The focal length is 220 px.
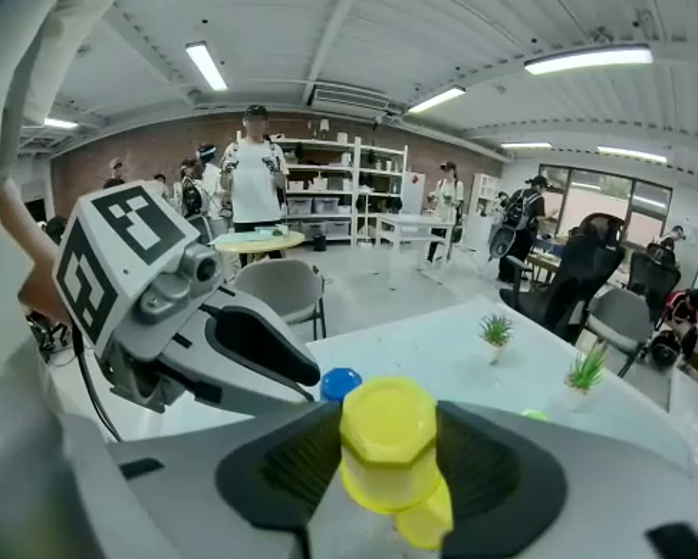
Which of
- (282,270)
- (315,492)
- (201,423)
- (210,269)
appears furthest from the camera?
(282,270)

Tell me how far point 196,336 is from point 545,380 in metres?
0.50

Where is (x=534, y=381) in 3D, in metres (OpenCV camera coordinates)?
(0.326, 0.181, 0.272)

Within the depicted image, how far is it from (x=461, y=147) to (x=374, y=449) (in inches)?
235.23

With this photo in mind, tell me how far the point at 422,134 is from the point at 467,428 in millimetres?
5230

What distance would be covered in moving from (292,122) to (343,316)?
12.301 ft

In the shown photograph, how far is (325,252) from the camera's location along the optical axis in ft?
12.59

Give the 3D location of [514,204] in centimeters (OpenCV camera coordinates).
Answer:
(204.9, -99.9, 218.5)

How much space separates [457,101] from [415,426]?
4628 mm

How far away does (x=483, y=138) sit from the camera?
13.756ft

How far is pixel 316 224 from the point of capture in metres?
3.82

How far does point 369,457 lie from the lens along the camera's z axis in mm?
78

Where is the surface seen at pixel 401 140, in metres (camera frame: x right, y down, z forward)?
(0.992, -2.925, 4.026)

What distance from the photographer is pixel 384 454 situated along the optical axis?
0.08 m

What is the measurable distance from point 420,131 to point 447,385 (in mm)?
5043

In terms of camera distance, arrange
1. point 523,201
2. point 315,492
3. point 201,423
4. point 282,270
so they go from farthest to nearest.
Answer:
point 523,201, point 282,270, point 201,423, point 315,492

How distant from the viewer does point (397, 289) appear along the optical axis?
251.9cm

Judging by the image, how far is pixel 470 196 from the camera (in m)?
4.79

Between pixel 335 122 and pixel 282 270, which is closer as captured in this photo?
pixel 282 270

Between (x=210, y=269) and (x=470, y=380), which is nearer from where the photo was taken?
(x=210, y=269)

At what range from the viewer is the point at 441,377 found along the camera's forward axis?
0.32 meters

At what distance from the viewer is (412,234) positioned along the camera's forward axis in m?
2.59

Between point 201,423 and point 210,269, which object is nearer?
point 210,269
